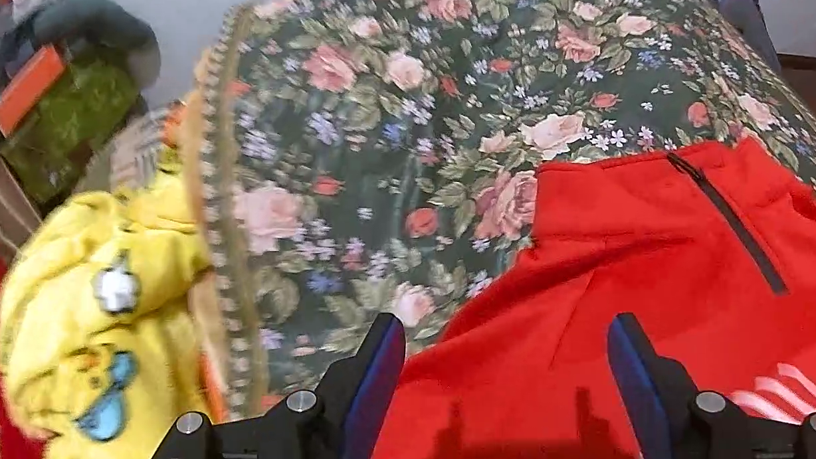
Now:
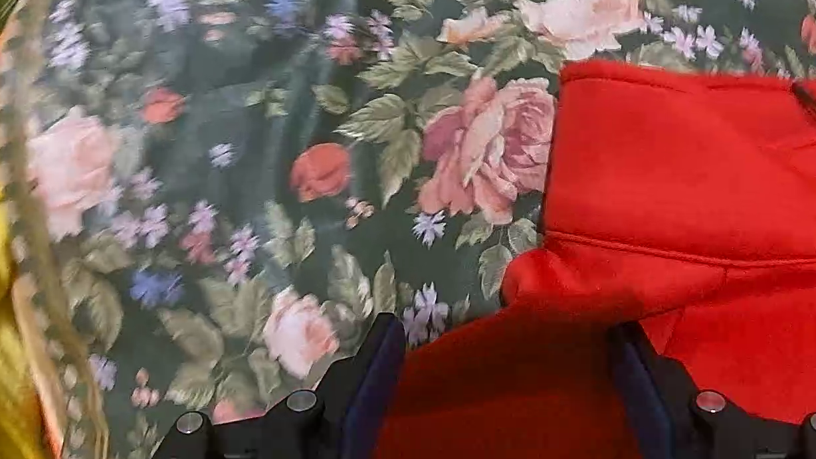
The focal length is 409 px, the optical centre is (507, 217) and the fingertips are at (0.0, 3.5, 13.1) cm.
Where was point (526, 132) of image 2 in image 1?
[524, 197]
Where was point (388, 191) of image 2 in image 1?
[459, 231]
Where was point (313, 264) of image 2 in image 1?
[419, 269]
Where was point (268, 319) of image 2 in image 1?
[393, 299]
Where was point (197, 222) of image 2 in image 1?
[351, 248]
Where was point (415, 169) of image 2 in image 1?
[473, 218]
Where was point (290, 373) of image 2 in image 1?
[405, 327]
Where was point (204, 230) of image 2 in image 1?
[356, 252]
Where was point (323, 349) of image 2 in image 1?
[425, 312]
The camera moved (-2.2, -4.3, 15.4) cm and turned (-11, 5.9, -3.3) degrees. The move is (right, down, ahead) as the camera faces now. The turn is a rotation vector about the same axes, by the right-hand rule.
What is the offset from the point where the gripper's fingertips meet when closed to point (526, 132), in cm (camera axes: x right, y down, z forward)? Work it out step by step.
Match in image 1: (524, 197)
Lens distortion: small
Corrected for the turn = (524, 197) rotated by (11, -5.9, 3.3) degrees = (485, 116)
Shift in x = 485 - 526 = -41 px
Pixels from centre = 485 - 507 = -22 px
Depth = (focal length × move right - pixels from centre × move ahead) / shift = (409 × (-2.2) - (-22) × 15.4) / (-41) = (-899.8 - (-338.8)) / (-41) = -561 / (-41) = 13.7 cm
Right of the camera = (x - centre x) × depth / focal length = (526 - 507) × 13.7 / 409 = 0.6 cm
Down from the camera = (y - centre y) × depth / focal length = (132 - 217) × 13.7 / 409 = -2.8 cm
Offset = (right, down, depth) - fingertips = (0.6, -2.8, 13.7) - (0.0, 3.5, 13.1) = (0.6, -6.3, 0.6) cm
Is that point where the fingertips would close? no
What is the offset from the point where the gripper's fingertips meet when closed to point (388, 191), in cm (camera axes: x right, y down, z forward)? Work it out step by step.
Match in image 1: (459, 231)
Lens distortion: small
Corrected for the turn = (459, 231) rotated by (11, -5.9, 3.3) degrees = (416, 147)
Shift in y = 147 - 191 = -44 px
Pixels from centre = 147 - 217 = -70 px
Depth = (focal length × move down - pixels from centre × move ahead) / shift = (409 × (-4.3) - (-70) × 15.4) / (-44) = (-1758.7 - (-1078)) / (-44) = -680.7 / (-44) = 15.5 cm
Right of the camera = (x - centre x) × depth / focal length = (388 - 507) × 15.5 / 409 = -4.5 cm
Down from the camera = (y - centre y) × depth / focal length = (191 - 217) × 15.5 / 409 = -1.0 cm
Offset = (right, down, depth) - fingertips = (-4.5, -1.0, 15.5) - (0.0, 3.5, 13.1) = (-4.5, -4.5, 2.4) cm
Is that point where the fingertips would close? no
